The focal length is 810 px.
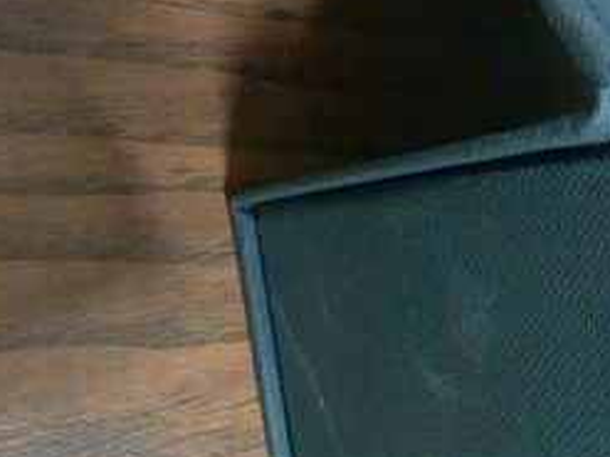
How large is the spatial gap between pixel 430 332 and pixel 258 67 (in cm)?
6.7

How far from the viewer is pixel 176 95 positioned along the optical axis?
0.471 feet

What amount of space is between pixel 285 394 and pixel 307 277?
0.086 feet

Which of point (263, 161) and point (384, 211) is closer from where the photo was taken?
point (384, 211)

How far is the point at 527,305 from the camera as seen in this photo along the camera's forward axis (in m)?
0.094

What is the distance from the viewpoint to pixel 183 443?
0.461ft

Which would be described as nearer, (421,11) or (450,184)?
(450,184)

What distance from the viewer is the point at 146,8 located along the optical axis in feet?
0.463

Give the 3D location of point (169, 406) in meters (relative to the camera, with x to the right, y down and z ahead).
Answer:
(-0.024, 0.031, 0.139)

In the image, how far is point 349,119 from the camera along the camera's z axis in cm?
16.3

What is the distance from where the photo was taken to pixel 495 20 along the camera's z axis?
0.186 metres

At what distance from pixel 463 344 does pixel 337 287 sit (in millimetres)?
28

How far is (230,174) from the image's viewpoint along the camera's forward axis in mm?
148

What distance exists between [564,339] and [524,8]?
0.401 feet

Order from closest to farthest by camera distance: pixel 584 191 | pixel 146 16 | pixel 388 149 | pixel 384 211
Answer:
pixel 584 191 → pixel 384 211 → pixel 146 16 → pixel 388 149

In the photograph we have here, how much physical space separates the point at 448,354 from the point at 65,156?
0.070m

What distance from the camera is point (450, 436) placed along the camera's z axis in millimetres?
108

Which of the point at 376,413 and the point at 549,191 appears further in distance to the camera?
the point at 376,413

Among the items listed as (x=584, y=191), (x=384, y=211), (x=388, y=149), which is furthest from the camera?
(x=388, y=149)

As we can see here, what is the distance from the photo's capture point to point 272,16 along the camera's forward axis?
0.508 feet

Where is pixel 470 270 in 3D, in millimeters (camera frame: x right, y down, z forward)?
(21, 5, 101)

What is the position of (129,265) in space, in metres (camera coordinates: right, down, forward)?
(-0.030, 0.006, 0.137)

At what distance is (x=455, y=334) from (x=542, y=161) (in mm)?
28
